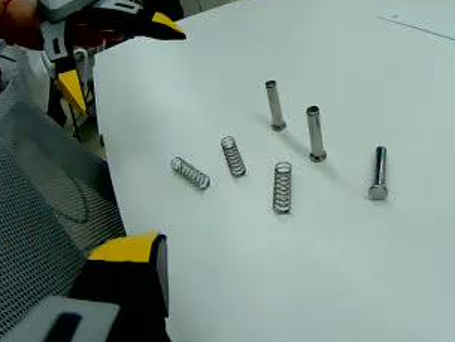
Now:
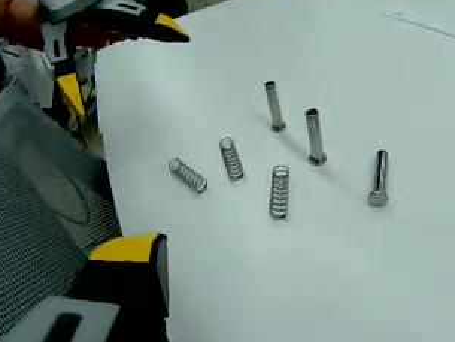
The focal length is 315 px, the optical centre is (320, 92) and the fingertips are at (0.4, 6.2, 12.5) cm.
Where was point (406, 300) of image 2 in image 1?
[408, 293]
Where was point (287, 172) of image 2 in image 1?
[289, 168]
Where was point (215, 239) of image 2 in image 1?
[219, 236]
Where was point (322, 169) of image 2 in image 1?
[323, 166]
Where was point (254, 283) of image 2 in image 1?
[258, 277]
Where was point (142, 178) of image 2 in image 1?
[143, 177]
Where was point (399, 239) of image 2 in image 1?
[398, 235]
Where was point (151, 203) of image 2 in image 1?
[153, 201]
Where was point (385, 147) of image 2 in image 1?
[384, 144]
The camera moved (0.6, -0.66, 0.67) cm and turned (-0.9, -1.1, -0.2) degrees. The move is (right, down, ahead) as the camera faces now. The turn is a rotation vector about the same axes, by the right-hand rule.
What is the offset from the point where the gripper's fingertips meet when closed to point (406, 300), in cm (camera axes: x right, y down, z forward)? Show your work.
In image 1: (408, 293)
Lens distortion: too large to triangulate
Depth ≈ 17.6 cm
Right of the camera ≈ 5.9 cm
Down from the camera ≈ 14.3 cm
Offset = (right, down, depth) − fingertips = (5.9, 14.3, 17.6) − (0.4, 6.2, 12.5) = (5.5, 8.1, 5.1) cm
Is that point where the fingertips would close? no
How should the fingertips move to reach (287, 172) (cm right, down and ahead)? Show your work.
In image 1: (289, 168)
Lens distortion: small
With the camera's turn undone = (289, 168) rotated by (0.9, 1.1, 0.2) degrees = (295, 163)
Shift in y = 163 − 172 = -9 px, too small to triangulate
Depth ≈ 28.6 cm
Right of the camera ≈ -3.2 cm
Down from the camera ≈ 7.5 cm
Offset = (right, down, depth) − fingertips = (-3.2, 7.5, 28.6) − (0.4, 6.2, 12.5) = (-3.6, 1.3, 16.1) cm
Is that point where the fingertips would close? no
